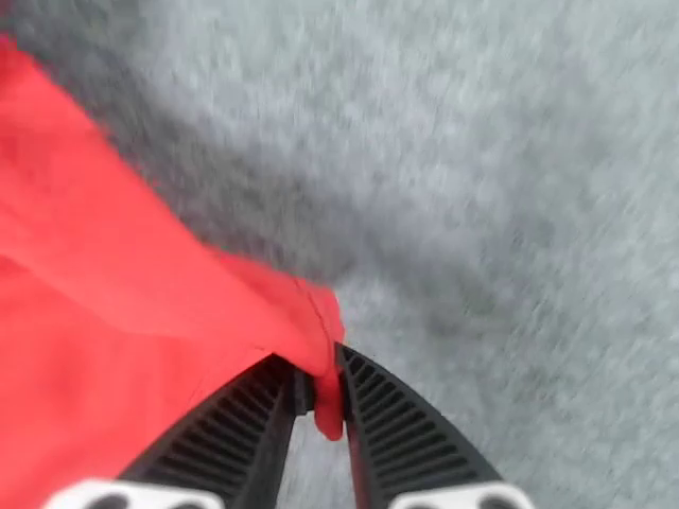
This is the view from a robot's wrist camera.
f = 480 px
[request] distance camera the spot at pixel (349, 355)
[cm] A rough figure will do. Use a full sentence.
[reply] Along the camera's viewing axis, the spot at pixel (349, 355) is 12 cm out.
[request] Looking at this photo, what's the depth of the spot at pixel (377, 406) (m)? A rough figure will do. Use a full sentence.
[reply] Relative to the camera, the spot at pixel (377, 406) sits at a depth of 0.10 m.
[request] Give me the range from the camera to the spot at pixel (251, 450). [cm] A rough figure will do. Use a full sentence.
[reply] The spot at pixel (251, 450) lies at roughly 9 cm from the camera.
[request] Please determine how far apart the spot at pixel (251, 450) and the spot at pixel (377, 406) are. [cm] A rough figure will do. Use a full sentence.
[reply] Measured in 3D, the distance from the spot at pixel (251, 450) to the spot at pixel (377, 406) is 3 cm.
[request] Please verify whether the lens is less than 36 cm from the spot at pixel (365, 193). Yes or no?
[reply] Yes
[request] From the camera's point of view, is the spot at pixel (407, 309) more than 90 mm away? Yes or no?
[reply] Yes
